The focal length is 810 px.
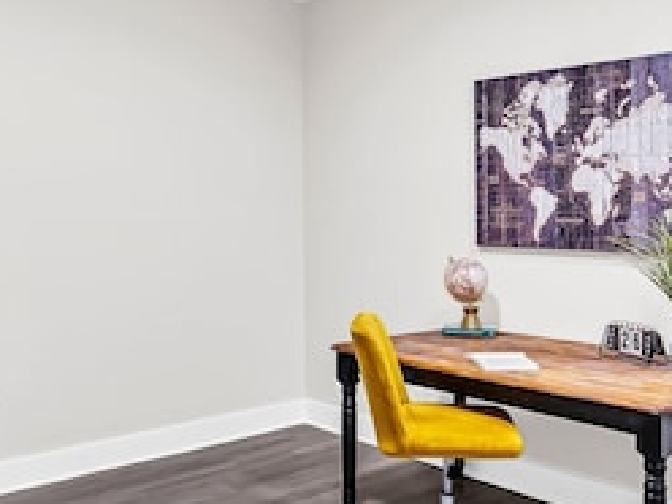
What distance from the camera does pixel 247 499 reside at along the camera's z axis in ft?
11.8

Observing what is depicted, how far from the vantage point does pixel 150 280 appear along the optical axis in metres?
4.14

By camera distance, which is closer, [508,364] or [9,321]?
[508,364]

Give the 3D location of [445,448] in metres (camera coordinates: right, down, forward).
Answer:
(0.35, 0.62, 2.64)

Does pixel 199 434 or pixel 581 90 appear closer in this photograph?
pixel 581 90

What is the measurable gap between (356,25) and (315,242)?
1259 mm

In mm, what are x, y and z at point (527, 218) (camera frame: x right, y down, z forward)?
(847, -157, 3590)

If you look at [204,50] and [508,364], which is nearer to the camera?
[508,364]

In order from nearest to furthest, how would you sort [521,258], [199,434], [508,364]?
[508,364], [521,258], [199,434]

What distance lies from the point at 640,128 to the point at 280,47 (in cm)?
224

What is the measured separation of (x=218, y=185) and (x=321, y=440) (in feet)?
4.93

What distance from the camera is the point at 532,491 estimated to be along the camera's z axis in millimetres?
3616

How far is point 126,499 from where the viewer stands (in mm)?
3583

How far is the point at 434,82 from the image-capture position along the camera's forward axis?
400 cm

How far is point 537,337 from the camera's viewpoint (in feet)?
11.7

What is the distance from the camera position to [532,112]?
3.53 metres

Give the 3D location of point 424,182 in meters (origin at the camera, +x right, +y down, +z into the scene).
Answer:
(0.45, -0.36, 4.09)

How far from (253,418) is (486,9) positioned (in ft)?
8.25

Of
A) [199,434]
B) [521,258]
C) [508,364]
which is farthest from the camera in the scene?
[199,434]

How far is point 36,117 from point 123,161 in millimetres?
479

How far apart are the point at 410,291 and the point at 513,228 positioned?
2.42 feet

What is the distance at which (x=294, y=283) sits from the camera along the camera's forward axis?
4784 mm

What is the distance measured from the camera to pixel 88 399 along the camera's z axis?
3.93m
